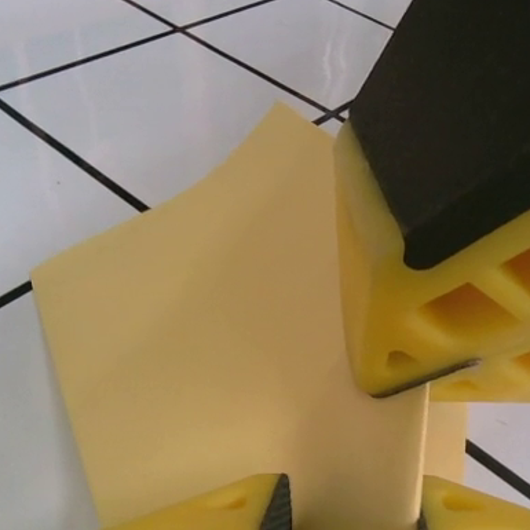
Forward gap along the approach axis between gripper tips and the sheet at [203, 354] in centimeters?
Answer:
5.6 cm
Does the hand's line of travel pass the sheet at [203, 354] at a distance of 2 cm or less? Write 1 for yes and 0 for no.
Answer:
0
